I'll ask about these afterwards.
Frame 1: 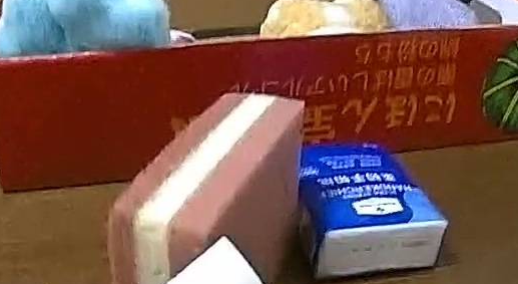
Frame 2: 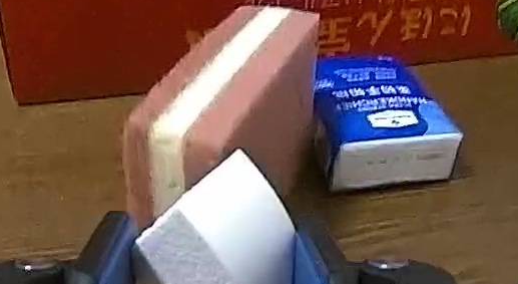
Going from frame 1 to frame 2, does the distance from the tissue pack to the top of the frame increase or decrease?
decrease
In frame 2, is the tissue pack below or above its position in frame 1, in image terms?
above
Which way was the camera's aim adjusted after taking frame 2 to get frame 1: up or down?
up
